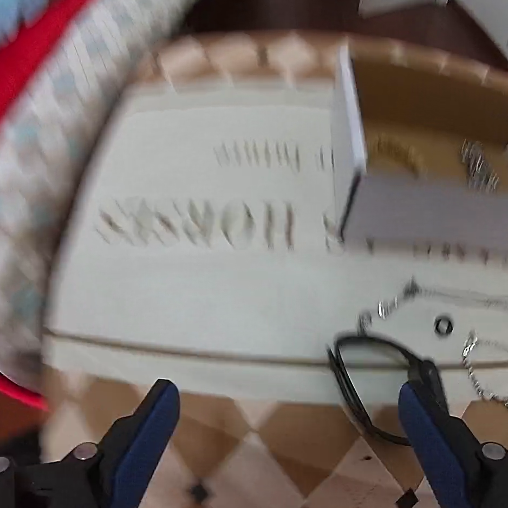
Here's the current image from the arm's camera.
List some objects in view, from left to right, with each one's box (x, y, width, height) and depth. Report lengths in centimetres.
1. gold bracelet: [372, 135, 51, 42]; 23.8 cm
2. black ring: [434, 315, 19, 22]; 19.4 cm
3. silver chain bracelet: [461, 140, 38, 53]; 23.3 cm

